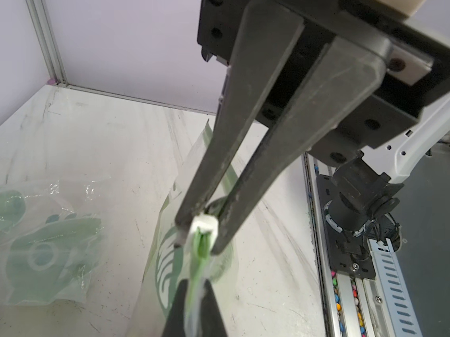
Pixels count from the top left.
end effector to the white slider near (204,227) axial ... 8 mm
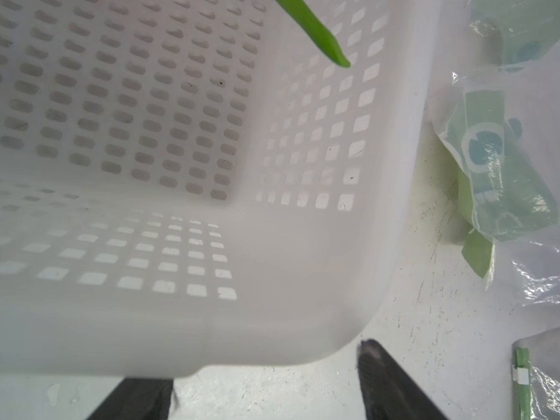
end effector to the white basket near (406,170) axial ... 33 mm
